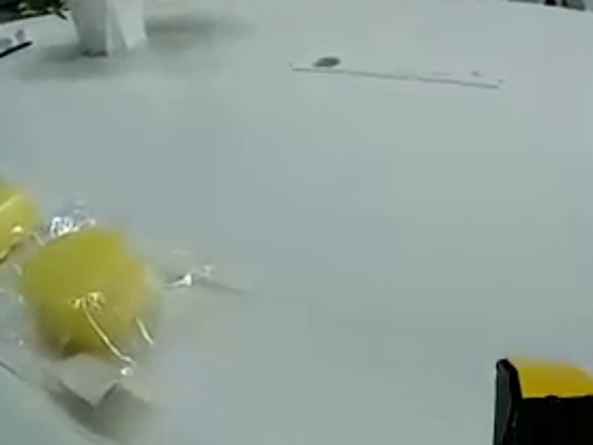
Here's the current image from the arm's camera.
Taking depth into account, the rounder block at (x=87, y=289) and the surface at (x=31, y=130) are 41 centimetres apart.
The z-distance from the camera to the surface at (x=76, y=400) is 22 centimetres.
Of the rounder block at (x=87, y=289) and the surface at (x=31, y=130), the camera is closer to the rounder block at (x=87, y=289).
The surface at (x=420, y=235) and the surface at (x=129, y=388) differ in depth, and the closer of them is the surface at (x=129, y=388).
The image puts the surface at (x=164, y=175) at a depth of 41 centimetres.
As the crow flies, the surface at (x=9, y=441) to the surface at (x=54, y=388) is 5 centimetres.
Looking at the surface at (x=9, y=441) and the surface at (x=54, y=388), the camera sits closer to the surface at (x=9, y=441).
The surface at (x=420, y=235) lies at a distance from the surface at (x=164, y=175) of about 24 centimetres.
